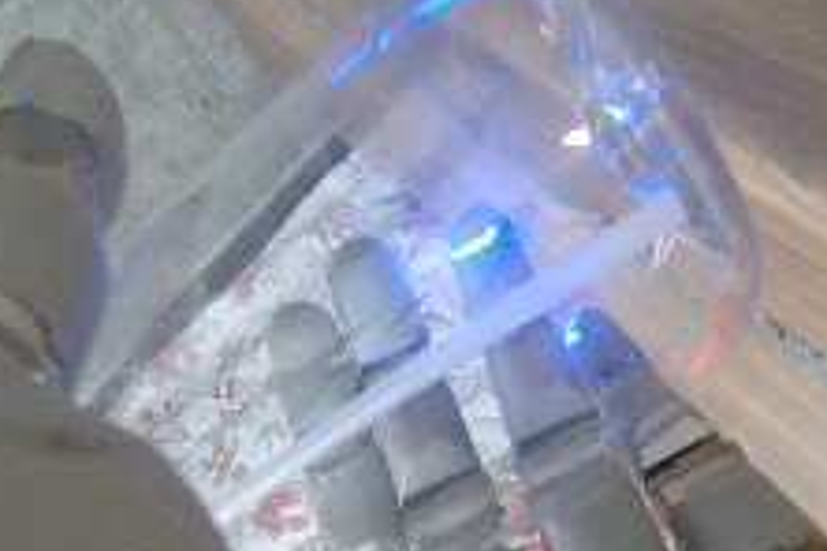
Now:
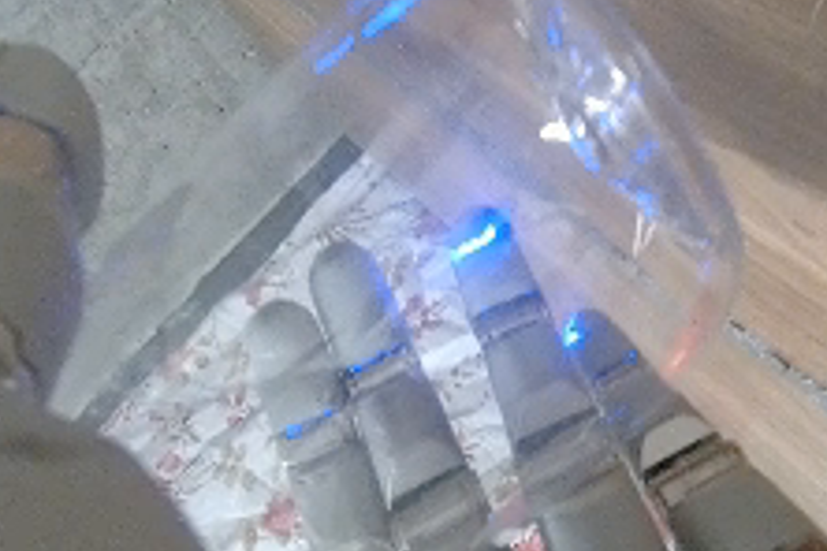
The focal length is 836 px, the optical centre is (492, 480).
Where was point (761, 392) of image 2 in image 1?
[757, 368]
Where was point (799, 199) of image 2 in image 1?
[793, 146]
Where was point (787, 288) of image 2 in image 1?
[782, 249]
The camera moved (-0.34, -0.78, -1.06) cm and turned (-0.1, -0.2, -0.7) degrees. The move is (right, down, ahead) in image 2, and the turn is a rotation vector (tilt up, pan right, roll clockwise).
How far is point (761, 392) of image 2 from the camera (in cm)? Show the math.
In image 1: (757, 368)
Lens distortion: small, but non-square pixels can throw off triangulation
Depth ~ 35.4 cm
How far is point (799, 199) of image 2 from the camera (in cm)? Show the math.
In image 1: (793, 146)
Lens distortion: small, but non-square pixels can throw off triangulation
Depth ~ 21.0 cm
